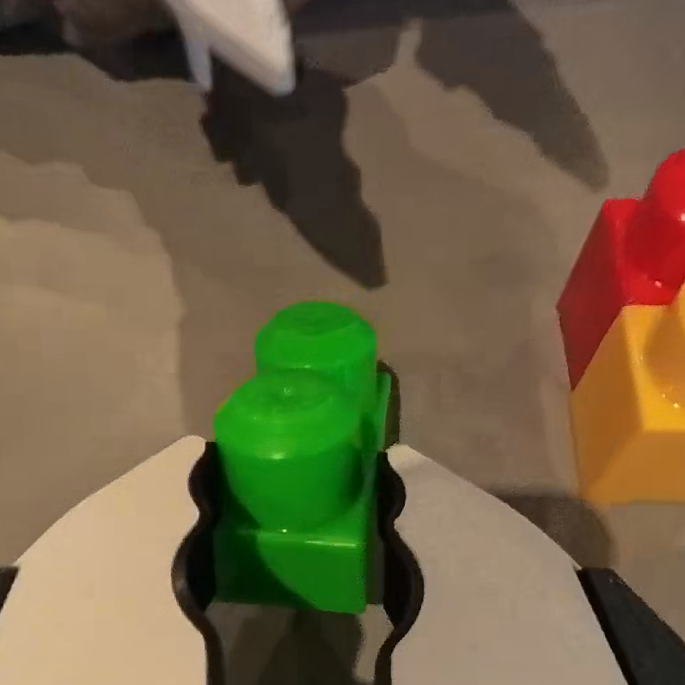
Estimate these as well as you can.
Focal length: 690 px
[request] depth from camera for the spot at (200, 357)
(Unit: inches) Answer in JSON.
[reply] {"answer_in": 7.8}
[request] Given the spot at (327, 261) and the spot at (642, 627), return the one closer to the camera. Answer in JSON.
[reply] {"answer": "spot at (642, 627)"}
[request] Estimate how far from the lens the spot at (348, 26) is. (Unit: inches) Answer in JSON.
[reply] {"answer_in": 11.3}
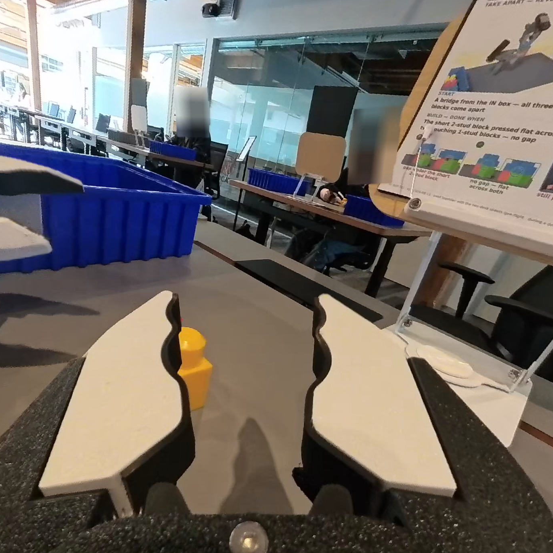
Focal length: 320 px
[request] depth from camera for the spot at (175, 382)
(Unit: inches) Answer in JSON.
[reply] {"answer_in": 3.0}
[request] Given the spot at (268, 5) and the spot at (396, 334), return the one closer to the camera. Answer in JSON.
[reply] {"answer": "spot at (396, 334)"}
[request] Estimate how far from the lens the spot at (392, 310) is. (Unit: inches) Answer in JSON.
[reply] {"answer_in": 21.8}
